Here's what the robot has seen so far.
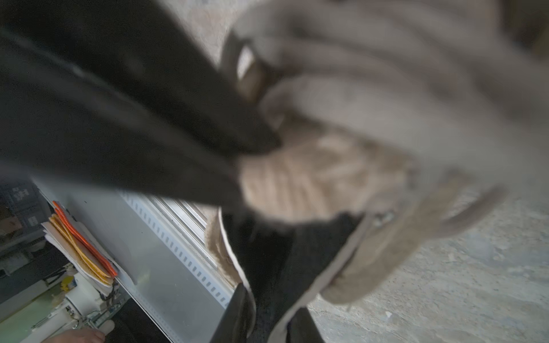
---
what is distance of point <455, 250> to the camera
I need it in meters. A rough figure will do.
0.13 m
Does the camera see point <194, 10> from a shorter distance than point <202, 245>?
yes
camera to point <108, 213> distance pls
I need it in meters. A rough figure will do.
0.41 m
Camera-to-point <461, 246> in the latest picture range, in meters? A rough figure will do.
0.13 m
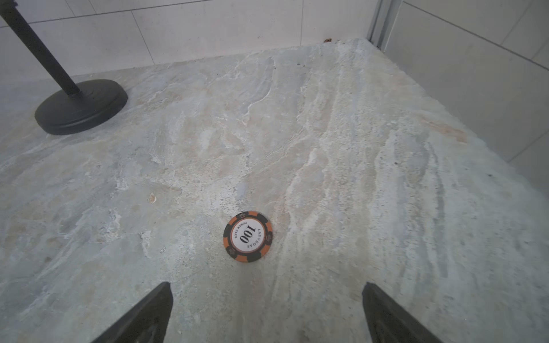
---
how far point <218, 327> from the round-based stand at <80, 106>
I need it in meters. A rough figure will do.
0.34 m
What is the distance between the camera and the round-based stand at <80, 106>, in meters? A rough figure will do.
0.28 m
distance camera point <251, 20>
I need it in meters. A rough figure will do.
0.36 m
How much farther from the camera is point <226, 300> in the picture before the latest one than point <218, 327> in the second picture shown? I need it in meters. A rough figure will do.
0.19 m
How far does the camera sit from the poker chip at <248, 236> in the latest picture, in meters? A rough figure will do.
0.16 m
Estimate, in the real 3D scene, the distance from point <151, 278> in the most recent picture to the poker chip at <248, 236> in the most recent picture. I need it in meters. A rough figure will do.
0.08 m
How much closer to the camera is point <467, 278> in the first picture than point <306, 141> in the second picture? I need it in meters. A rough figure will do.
0.08 m
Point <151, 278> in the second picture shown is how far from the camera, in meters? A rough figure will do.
0.14 m
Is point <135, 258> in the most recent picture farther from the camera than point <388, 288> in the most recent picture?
yes
